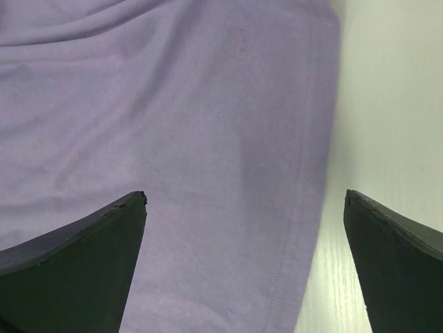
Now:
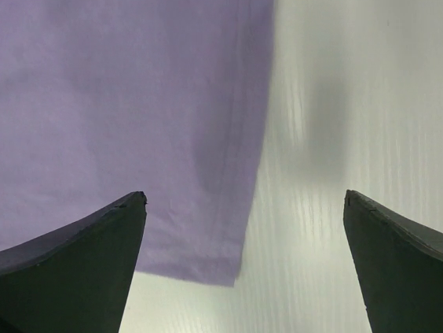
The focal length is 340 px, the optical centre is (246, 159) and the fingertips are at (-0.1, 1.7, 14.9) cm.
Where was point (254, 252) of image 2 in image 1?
out of view
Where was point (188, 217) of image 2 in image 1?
[243, 317]
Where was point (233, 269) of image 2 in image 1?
out of view
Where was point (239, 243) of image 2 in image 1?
out of view
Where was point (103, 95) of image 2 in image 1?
[187, 207]
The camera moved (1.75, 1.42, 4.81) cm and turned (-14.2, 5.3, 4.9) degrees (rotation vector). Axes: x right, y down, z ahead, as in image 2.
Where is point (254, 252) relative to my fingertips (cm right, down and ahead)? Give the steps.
Same point in image 1: out of view, so can't triangulate
Depth: about 21.3 cm
Right of the camera = (x - centre x) * depth / focal length = (254 - 246) * 21.3 / 340 = 0.5 cm
Down from the camera = (y - centre y) * depth / focal length = (252 - 159) * 21.3 / 340 = 5.8 cm
Offset = (right, down, depth) - fingertips = (0.5, 5.8, 21.3) - (-0.1, 1.7, 14.9) = (0.6, 4.1, 6.4) cm
Would the fingertips close on that exact spot? no
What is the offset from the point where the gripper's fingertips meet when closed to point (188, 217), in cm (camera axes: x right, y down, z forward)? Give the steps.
Same point in image 1: (243, 317)
Lens distortion: small
With the camera's turn undone = (243, 317) rotated by (14.2, -5.3, -4.9) degrees = (222, 225)
Shift in x = 222 - 188 = 34 px
Pixels from centre = 222 - 246 = -24 px
Depth = (focal length * move right - pixels from centre * move ahead) / shift = (340 * 1.75 - (-24) * 4.81) / 34 = (595 - (-115.44)) / 34 = 710.44 / 34 = 20.9 cm
Right of the camera = (x - centre x) * depth / focal length = (188 - 246) * 20.9 / 340 = -3.6 cm
Down from the camera = (y - centre y) * depth / focal length = (217 - 159) * 20.9 / 340 = 3.6 cm
Offset = (right, down, depth) - fingertips = (-3.6, 3.6, 20.9) - (-0.1, 1.7, 14.9) = (-3.5, 1.9, 6.0) cm
Would the fingertips close on that exact spot? no
